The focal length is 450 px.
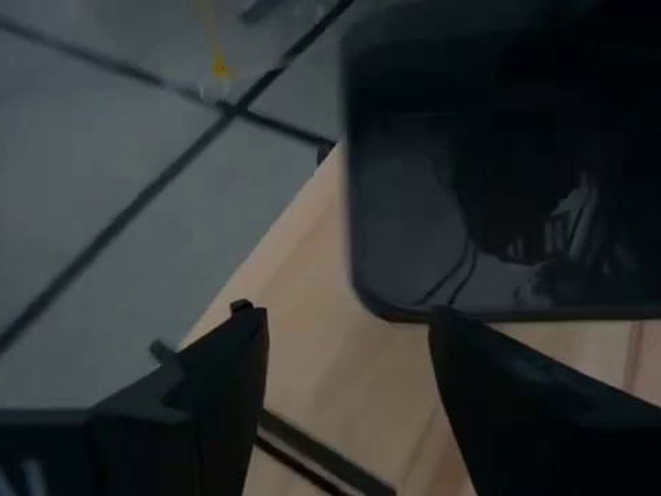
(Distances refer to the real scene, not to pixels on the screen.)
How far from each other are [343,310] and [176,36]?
2477mm

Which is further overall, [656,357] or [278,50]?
[278,50]

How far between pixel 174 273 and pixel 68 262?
15.48 inches

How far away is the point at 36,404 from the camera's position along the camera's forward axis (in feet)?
4.087

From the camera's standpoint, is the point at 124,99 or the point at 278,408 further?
the point at 124,99

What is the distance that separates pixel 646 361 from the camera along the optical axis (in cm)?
50.1

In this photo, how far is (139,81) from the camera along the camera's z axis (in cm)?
210.5

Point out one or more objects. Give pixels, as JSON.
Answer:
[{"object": "grey basket", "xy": [534, 166]}]

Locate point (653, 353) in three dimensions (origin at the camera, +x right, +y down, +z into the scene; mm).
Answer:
(363, 119, 506)

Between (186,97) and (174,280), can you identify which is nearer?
(174,280)

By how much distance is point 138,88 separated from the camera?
6.819ft

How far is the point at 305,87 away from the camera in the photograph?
2.056 meters

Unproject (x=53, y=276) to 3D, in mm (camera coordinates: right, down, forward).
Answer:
(-953, 97, 1490)

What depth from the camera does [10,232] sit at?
1.600m

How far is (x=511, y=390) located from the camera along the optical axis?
7.3 centimetres

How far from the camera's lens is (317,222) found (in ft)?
1.397

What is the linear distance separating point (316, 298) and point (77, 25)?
9.220ft

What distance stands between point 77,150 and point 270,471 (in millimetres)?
1923
